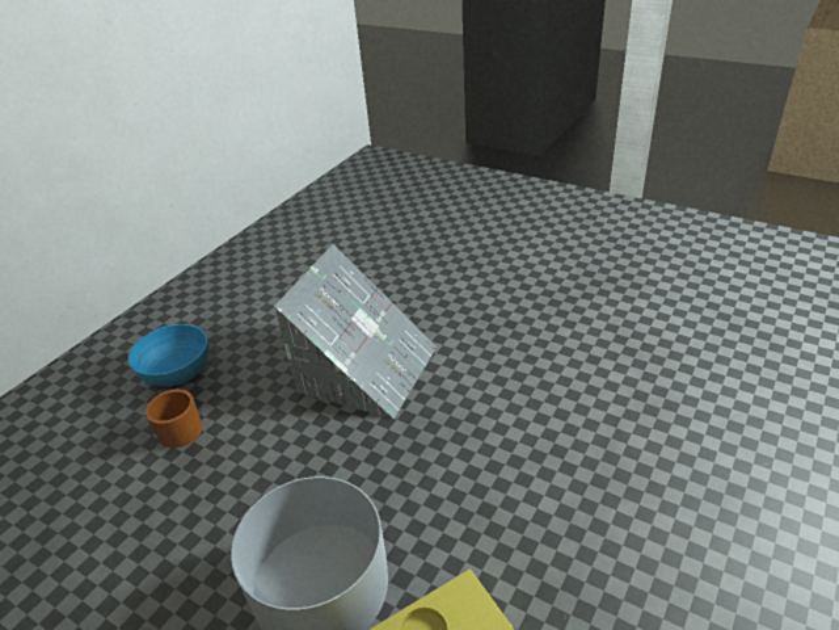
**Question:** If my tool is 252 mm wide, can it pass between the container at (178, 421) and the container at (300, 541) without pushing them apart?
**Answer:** No.

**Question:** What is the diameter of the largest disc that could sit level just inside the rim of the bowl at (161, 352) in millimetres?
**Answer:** 88

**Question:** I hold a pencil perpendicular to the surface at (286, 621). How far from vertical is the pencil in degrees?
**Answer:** 90

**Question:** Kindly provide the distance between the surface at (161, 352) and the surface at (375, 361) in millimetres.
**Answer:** 286

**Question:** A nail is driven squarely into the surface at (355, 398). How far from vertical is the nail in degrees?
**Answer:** 90

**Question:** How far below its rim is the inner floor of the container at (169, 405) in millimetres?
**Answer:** 36

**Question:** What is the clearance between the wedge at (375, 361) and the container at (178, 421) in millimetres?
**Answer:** 110

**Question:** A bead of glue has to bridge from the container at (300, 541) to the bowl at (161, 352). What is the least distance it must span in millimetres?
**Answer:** 250

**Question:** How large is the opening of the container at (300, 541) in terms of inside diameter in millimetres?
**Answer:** 120

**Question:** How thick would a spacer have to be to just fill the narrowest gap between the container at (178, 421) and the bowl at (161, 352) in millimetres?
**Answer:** 32

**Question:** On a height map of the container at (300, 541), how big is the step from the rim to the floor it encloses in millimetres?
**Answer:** 69

